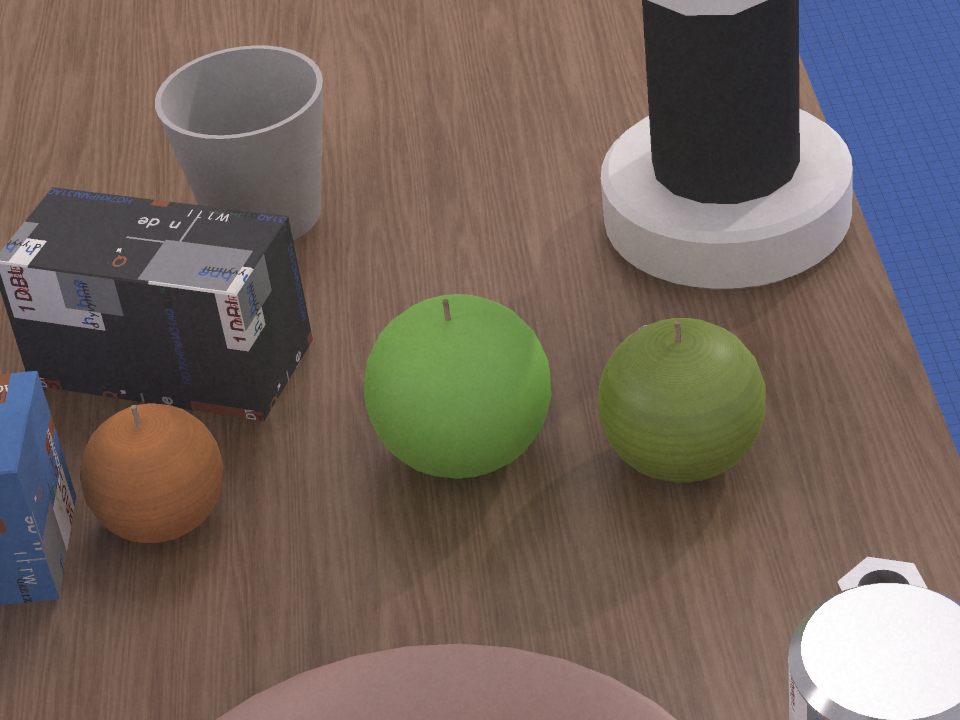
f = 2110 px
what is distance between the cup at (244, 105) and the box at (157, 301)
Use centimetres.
18.6 centimetres.
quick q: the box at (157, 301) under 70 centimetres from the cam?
No.
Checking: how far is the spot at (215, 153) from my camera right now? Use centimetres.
102.9 centimetres.
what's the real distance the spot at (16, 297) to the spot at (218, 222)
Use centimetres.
10.0 centimetres.
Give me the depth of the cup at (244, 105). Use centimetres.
109.8 centimetres.
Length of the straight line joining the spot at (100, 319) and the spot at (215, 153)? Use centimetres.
11.3 centimetres.
